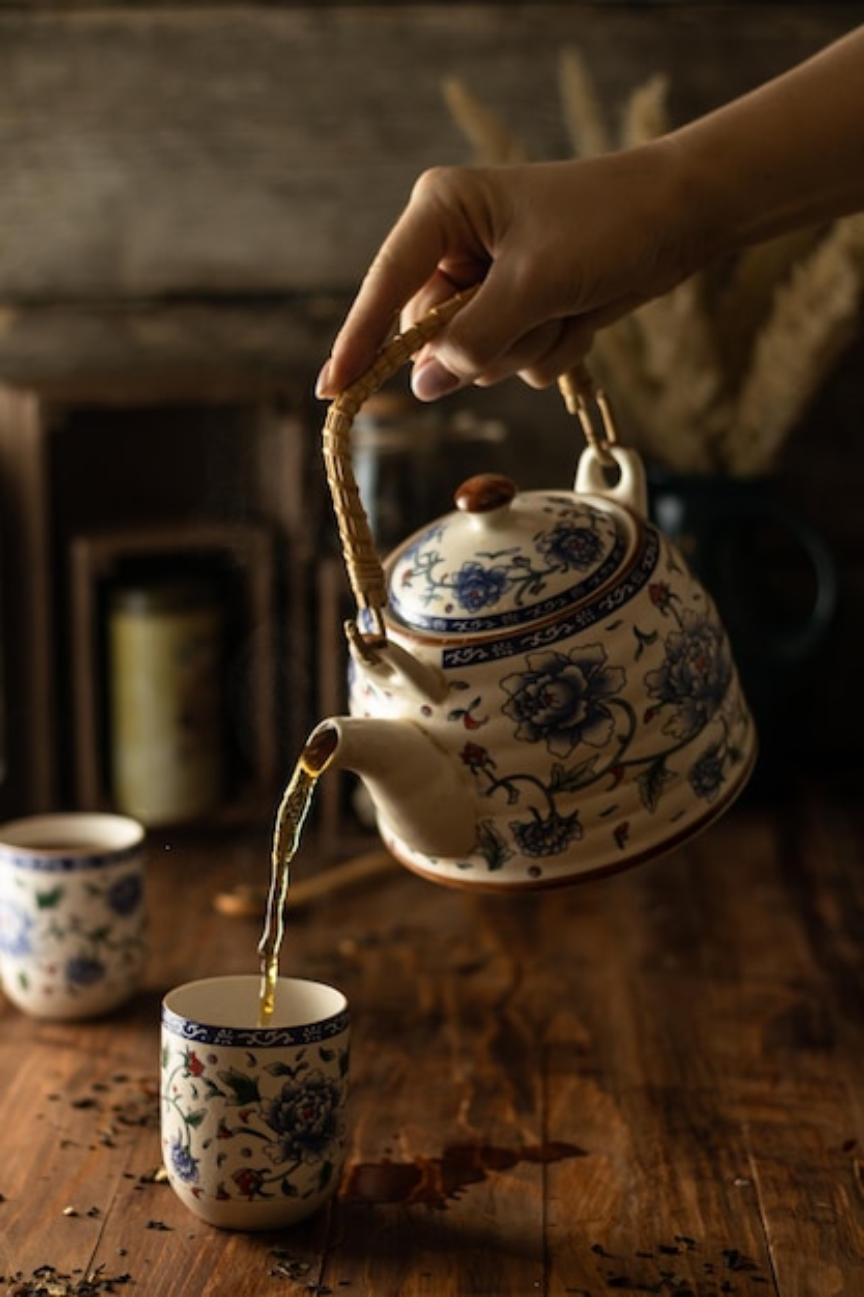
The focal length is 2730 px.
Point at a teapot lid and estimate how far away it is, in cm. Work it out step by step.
Position in the image: (508, 560)
Edge pixels: (388, 593), (641, 525)
Apparent size = √((641 − 388)² + (593 − 525)²) = 262 px
Real size ≈ 9.1 cm
Distance = focal length × real size ÷ apparent size = 2730 × 9.1 ÷ 262 = 94.8 cm
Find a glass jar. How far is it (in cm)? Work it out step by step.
Position in the image: (166, 699)
Edge pixels: (166, 579), (166, 823)
Apparent size = 823 − 579 = 244 px
Real size ≈ 13.6 cm
Distance = focal length × real size ÷ apparent size = 2730 × 13.6 ÷ 244 = 152.2 cm
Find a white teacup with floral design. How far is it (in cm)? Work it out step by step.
Position in the image: (253, 1099)
Edge pixels: (253, 976), (253, 1229)
Apparent size = 1229 − 976 = 253 px
Real size ≈ 8.8 cm
Distance = focal length × real size ÷ apparent size = 2730 × 8.8 ÷ 253 = 95.0 cm
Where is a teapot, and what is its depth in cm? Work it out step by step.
Position in the image: (531, 668)
Edge pixels: (407, 332), (606, 871)
Apparent size = √((606 − 407)² + (871 − 332)²) = 575 px
Real size ≈ 19.5 cm
Distance = focal length × real size ÷ apparent size = 2730 × 19.5 ÷ 575 = 92.6 cm
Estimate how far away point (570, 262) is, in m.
0.981
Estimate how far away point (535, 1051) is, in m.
1.135
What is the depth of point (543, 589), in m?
0.927
